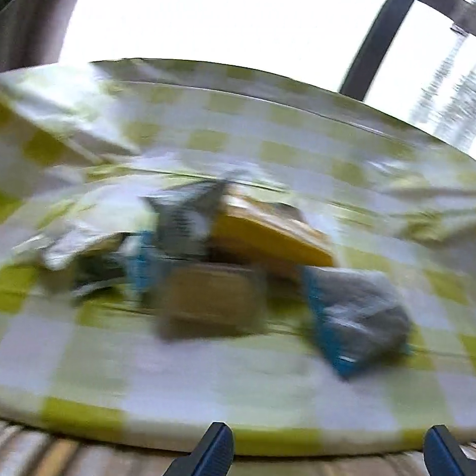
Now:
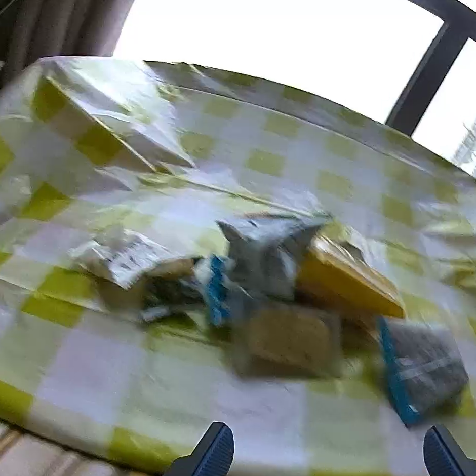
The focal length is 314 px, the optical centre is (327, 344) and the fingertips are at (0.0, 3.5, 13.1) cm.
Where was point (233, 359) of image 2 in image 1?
[157, 324]
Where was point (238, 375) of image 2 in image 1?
[161, 339]
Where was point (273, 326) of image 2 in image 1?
[187, 285]
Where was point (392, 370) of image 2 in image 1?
[320, 320]
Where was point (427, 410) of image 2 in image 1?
[365, 360]
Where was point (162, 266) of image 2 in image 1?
[92, 246]
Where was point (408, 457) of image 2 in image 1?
[344, 411]
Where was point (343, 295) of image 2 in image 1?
[261, 248]
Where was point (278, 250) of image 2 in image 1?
[187, 210]
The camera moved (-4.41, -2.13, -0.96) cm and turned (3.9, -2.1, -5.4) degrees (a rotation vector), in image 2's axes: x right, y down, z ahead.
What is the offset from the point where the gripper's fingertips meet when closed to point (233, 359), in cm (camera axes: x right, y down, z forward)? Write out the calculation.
Same point in image 1: (157, 324)
Lens distortion: too large to triangulate
Estimated depth ≈ 20.3 cm
Right of the camera ≈ -6.3 cm
Down from the camera ≈ 1.0 cm
From the fingertips = (right, down, depth) - fingertips = (-6.3, 1.0, 20.3) - (0.0, 3.5, 13.1) = (-6.3, -2.5, 7.2) cm
Is that point where the fingertips would close? no
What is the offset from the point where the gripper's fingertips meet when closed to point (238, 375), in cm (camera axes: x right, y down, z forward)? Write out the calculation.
Same point in image 1: (161, 339)
Lens distortion: too large to triangulate
Estimated depth ≈ 19.6 cm
Right of the camera ≈ -5.8 cm
Down from the camera ≈ 2.0 cm
From the fingertips = (right, down, depth) - fingertips = (-5.8, 2.0, 19.6) - (0.0, 3.5, 13.1) = (-5.8, -1.5, 6.5) cm
Is that point where the fingertips would close? no
